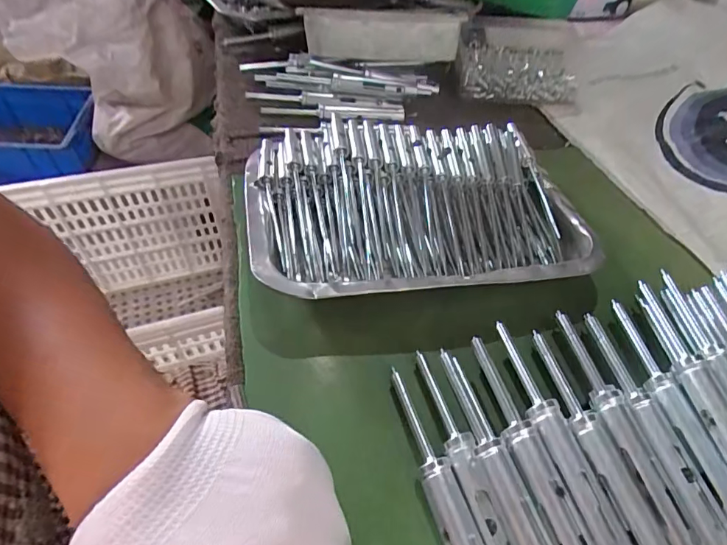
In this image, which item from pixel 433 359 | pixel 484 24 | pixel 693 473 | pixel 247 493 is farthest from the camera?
pixel 484 24

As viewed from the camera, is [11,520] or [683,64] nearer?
[11,520]

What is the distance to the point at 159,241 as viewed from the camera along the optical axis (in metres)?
0.981

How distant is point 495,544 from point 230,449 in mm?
140

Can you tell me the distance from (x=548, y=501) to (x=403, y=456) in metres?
0.082

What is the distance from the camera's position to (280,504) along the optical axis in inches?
7.10

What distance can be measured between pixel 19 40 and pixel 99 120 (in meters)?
0.285

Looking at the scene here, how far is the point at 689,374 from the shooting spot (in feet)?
0.836

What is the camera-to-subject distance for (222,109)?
489mm

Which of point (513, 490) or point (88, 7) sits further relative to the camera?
point (88, 7)

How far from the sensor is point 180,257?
40.72 inches

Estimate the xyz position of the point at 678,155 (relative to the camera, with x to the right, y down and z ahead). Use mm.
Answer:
(329, -122, 456)

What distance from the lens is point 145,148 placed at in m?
1.260

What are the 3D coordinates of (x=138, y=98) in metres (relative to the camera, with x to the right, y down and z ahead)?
(-0.537, -0.421, 1.182)

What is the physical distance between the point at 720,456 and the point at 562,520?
10.0cm

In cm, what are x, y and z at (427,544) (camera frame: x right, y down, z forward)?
(3.4, 14.0, 23.8)

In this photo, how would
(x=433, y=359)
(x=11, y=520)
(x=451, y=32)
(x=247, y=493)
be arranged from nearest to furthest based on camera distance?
(x=247, y=493) → (x=11, y=520) → (x=433, y=359) → (x=451, y=32)

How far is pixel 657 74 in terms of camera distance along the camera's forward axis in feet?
1.734

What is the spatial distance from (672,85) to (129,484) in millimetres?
648

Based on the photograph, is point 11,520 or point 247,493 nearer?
point 247,493

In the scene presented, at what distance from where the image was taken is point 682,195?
1.381 feet

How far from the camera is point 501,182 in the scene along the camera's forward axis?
0.365m

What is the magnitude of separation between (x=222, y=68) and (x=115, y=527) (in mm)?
494
